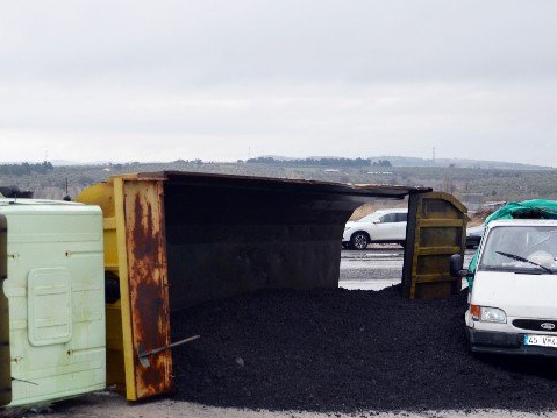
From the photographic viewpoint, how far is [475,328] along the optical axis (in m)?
9.90

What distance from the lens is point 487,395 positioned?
914 cm

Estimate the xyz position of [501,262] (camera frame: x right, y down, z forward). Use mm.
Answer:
(2436, 592, 10587)

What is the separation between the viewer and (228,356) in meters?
9.55

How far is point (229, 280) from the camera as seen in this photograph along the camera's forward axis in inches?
463

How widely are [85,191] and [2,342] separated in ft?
7.06

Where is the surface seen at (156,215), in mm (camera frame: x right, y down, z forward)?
(-1103, 63, 8350)

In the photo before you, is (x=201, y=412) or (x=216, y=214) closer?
(x=201, y=412)

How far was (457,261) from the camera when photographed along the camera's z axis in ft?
35.4

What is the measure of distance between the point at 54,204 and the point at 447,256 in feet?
24.5

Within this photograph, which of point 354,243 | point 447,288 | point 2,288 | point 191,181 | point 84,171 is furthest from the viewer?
point 84,171

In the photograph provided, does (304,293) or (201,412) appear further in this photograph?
(304,293)

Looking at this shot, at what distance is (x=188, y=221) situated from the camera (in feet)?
35.5

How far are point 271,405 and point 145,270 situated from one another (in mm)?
1684

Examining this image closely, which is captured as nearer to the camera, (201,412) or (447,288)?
(201,412)

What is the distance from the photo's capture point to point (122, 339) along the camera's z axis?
8.44 meters

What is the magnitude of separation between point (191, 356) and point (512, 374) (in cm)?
334

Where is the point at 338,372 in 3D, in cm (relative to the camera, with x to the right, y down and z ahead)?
(60, 165, 952)

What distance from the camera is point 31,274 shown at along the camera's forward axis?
7565 millimetres

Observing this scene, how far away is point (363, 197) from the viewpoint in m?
12.6

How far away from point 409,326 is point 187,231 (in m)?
2.89

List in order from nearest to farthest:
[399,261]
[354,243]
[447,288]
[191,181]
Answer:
[191,181] → [447,288] → [399,261] → [354,243]

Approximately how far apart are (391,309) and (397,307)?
0.47ft
